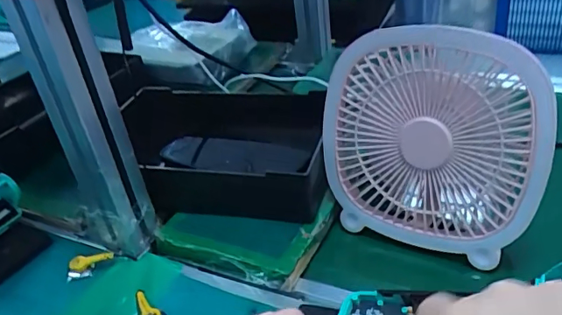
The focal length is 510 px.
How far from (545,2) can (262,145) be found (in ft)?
8.10

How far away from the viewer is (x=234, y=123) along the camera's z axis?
0.64 metres

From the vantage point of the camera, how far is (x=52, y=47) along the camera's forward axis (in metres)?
0.37

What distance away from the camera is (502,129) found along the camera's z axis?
15.32 inches

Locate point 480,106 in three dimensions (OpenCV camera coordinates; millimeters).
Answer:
(156, -40, 396)

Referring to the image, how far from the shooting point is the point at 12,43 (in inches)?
43.31

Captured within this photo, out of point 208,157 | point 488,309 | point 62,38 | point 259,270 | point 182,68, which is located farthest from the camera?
point 182,68

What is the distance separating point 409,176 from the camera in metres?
0.45

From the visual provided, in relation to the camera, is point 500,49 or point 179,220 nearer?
point 500,49

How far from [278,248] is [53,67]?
234 mm

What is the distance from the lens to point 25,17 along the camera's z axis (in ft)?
1.19

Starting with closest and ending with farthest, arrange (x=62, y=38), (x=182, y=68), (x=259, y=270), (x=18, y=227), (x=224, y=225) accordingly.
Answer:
(x=62, y=38) < (x=259, y=270) < (x=224, y=225) < (x=18, y=227) < (x=182, y=68)

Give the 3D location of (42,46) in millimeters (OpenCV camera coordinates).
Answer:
(-174, -81, 372)

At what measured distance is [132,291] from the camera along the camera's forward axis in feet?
1.50

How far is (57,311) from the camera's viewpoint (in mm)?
452

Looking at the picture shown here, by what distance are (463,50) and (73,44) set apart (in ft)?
0.97

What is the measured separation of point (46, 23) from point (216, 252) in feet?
0.76

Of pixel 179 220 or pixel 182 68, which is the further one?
pixel 182 68

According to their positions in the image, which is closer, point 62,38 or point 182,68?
point 62,38

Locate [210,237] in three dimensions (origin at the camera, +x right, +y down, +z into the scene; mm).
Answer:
(-66, 75, 471)

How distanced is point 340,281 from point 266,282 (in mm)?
64

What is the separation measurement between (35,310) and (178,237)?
5.50 inches

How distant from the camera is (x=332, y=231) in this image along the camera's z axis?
1.637 ft
